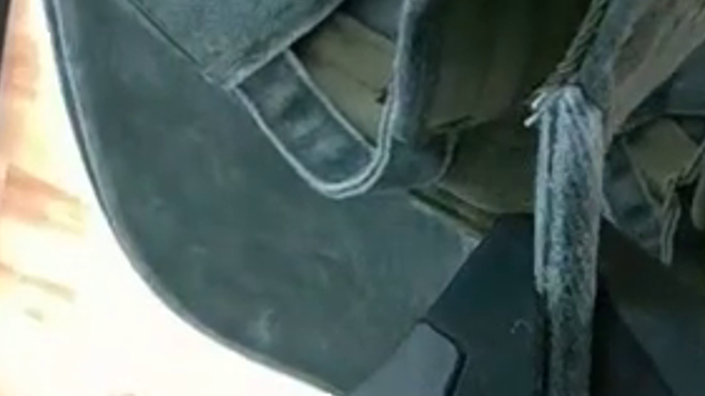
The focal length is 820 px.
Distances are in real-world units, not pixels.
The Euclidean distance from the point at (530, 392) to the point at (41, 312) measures 541 mm.
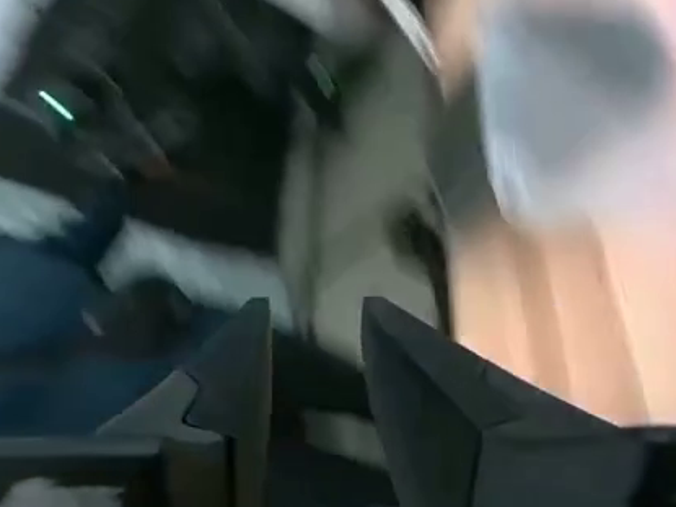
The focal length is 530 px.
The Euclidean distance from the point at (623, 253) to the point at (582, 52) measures 131 mm.
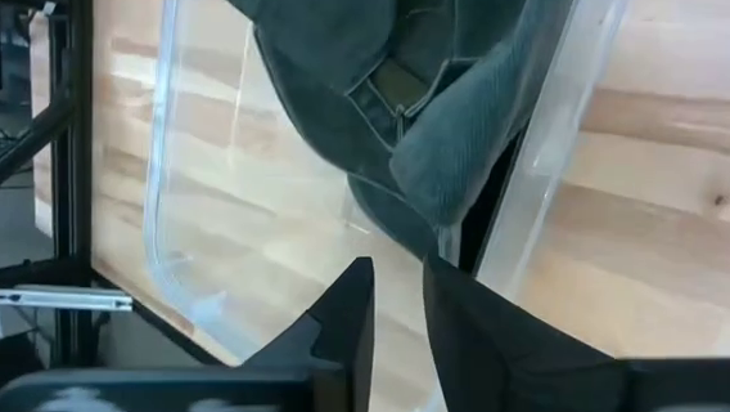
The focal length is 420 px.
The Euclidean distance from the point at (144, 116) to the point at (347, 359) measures 499 mm.
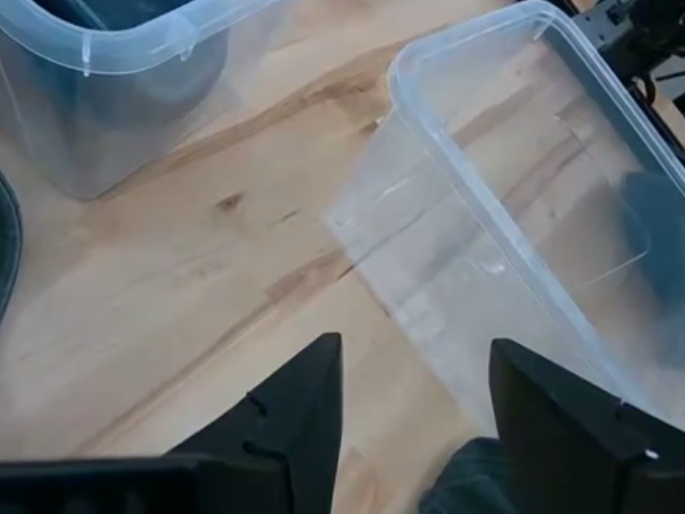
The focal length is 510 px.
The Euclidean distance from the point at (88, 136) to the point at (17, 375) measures 125 mm.
